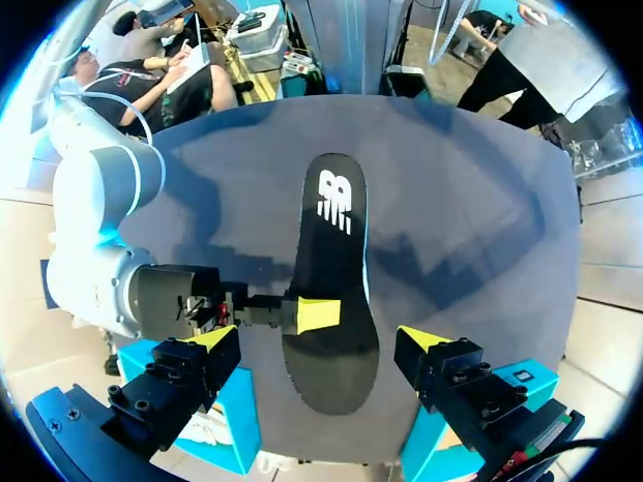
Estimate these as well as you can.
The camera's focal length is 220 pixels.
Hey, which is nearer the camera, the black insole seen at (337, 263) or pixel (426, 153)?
The black insole seen at (337, 263)
